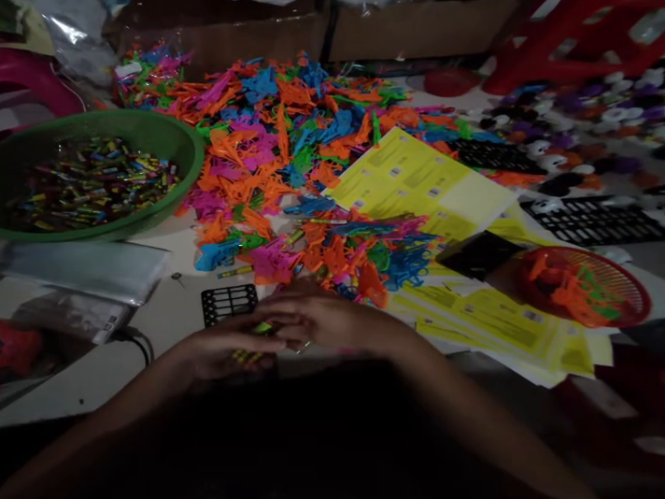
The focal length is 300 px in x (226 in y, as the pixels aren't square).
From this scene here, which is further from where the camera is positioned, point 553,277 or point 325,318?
point 553,277

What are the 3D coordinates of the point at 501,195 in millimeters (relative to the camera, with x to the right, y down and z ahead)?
(280, -131, 610)

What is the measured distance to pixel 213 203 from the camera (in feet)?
1.621

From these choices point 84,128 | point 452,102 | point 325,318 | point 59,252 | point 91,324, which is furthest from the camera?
point 452,102

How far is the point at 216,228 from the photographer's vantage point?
0.474 m

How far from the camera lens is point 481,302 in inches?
20.50

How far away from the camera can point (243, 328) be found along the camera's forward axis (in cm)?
33.6

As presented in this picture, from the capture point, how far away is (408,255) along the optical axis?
0.512 m

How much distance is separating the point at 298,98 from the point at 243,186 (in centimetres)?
22.7

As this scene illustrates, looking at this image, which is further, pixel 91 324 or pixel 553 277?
pixel 553 277

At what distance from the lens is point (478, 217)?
0.595m

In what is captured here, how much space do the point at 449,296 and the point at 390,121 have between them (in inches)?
15.94

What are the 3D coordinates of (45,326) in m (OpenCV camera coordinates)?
(-0.377, 0.143, 0.325)

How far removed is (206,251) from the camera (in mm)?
448

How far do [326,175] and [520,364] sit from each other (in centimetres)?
44.3

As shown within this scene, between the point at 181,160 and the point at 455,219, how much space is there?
1.665 ft

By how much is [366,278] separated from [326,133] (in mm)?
325

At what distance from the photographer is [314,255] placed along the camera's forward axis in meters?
0.467

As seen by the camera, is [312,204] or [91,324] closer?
[91,324]

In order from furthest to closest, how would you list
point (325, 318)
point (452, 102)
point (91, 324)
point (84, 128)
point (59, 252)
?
point (452, 102), point (84, 128), point (59, 252), point (91, 324), point (325, 318)

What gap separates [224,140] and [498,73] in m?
0.822

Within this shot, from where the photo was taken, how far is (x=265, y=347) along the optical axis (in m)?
0.304

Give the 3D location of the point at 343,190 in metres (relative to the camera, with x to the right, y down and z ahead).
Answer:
(0.018, -0.140, 0.547)
